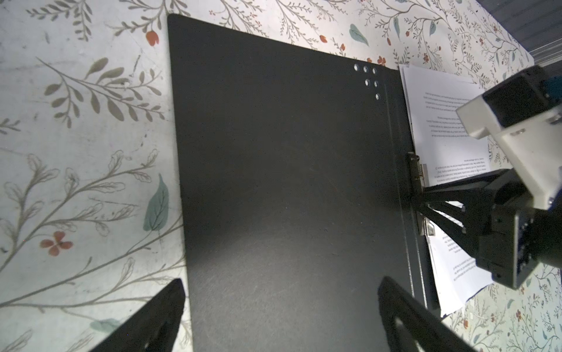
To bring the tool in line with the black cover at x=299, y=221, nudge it right.
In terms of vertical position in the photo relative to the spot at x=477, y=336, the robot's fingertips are further up.
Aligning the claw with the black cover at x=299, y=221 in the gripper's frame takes 1.8cm right and 2.6cm down.
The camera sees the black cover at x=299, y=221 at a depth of 17.7cm.
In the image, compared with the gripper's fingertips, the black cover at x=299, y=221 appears higher.
